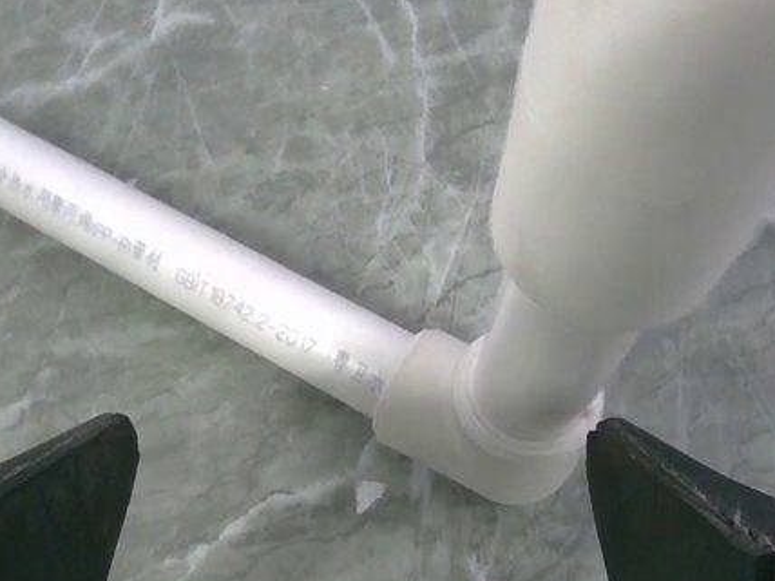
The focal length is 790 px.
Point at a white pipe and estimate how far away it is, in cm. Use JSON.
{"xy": [277, 314], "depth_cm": 20.8}
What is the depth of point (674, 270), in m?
0.09
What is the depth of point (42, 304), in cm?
24.5
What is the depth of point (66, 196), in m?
0.23
